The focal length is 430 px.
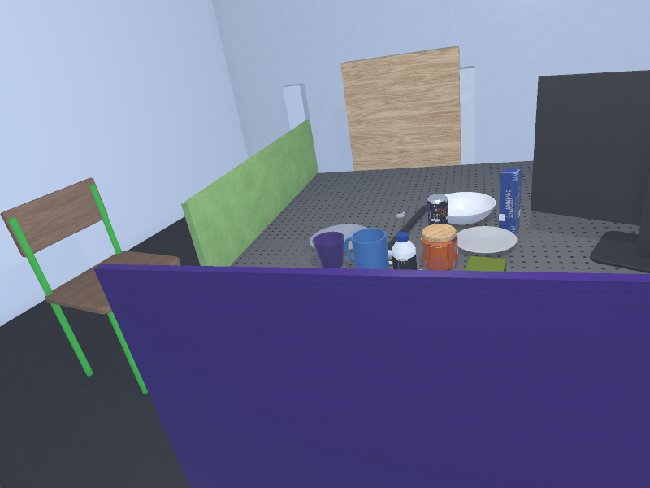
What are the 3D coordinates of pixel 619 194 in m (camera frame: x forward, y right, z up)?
(0.991, 0.672, 0.112)

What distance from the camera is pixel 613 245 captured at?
3.446 feet

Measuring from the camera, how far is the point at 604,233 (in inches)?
43.57

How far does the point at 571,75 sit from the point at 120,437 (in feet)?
6.257

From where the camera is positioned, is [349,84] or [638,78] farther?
[349,84]

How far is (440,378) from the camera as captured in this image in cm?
72.3

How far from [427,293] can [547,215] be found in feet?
2.622

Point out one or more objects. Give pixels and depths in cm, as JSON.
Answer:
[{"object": "plate", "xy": [486, 239], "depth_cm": 118.4}, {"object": "bottle", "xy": [404, 253], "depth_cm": 100.9}, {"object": "box", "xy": [510, 198], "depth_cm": 115.6}, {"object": "cup", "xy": [330, 252], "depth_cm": 113.7}]

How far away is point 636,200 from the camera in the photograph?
3.193 feet

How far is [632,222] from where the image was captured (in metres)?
0.997

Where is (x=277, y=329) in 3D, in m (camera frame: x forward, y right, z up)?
(0.781, -0.085, -0.154)

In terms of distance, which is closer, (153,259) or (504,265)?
(504,265)

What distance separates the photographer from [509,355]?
0.662 meters

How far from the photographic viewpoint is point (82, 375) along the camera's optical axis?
209.0 cm

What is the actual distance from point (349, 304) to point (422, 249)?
1.443 feet

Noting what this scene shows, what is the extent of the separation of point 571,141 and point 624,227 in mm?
315

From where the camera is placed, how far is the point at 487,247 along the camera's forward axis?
1.144 metres

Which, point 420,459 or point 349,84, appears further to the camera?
point 349,84
